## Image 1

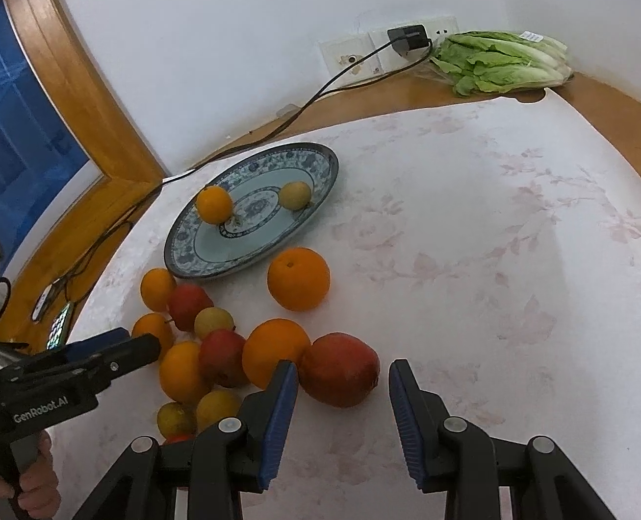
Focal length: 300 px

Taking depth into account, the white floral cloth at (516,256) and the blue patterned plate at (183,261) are 0.25 m apart.
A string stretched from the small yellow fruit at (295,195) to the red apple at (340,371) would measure 0.15 m.
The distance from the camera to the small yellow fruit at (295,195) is 0.22 m.
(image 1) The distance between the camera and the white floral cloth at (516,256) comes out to 0.14 m.
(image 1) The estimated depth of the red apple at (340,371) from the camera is 0.11 m.
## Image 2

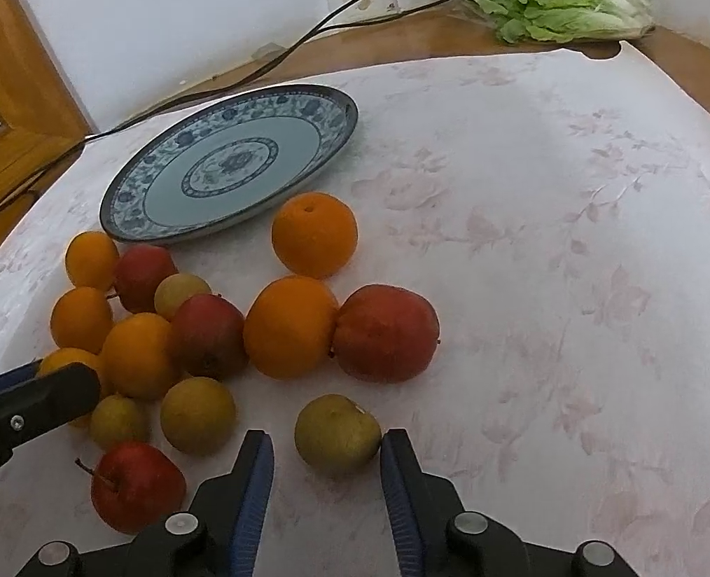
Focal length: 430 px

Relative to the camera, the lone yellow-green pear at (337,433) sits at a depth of 0.11 m.
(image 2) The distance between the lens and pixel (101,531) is 0.12 m.
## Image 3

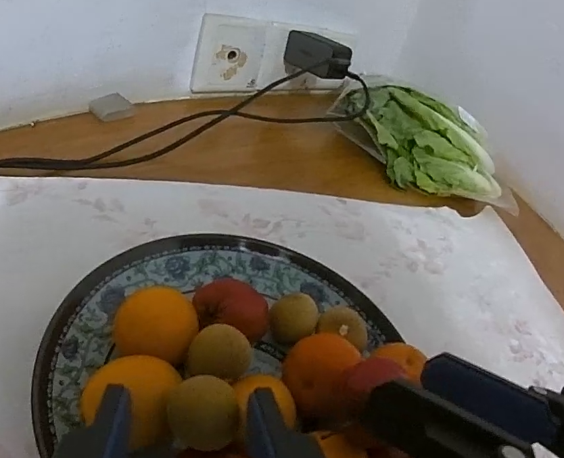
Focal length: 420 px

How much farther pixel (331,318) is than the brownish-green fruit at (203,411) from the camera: 0.08 m.
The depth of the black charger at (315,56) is 0.43 m.
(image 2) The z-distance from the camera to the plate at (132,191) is 0.27 m.
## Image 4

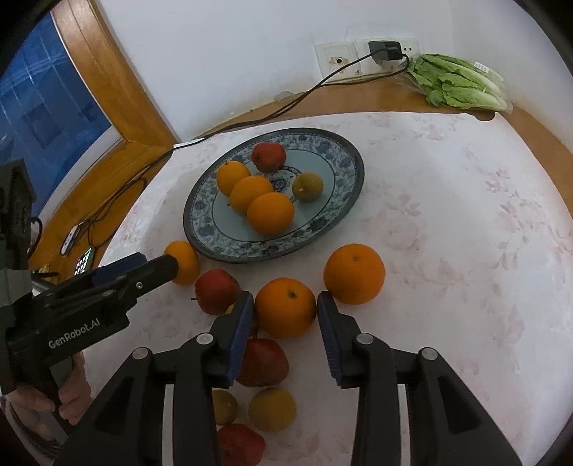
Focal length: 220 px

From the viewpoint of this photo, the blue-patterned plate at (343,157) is 0.19 m away.
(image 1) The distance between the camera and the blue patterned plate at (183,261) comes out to 0.24 m.
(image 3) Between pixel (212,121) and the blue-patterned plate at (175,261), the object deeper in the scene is pixel (212,121).
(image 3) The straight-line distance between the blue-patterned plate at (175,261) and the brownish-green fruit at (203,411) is 0.10 m.
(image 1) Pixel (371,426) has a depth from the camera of 0.12 m.
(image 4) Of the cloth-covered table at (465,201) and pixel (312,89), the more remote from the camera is pixel (312,89).
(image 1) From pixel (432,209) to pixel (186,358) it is 0.18 m.
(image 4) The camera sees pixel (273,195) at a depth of 0.16 m.
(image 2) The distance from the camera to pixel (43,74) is 0.36 m.
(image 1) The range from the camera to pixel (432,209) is 0.19 m.
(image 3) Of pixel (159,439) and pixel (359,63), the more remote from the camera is pixel (359,63).
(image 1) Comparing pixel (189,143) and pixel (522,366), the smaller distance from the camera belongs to pixel (522,366).
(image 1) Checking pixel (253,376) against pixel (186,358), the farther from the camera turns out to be pixel (186,358).
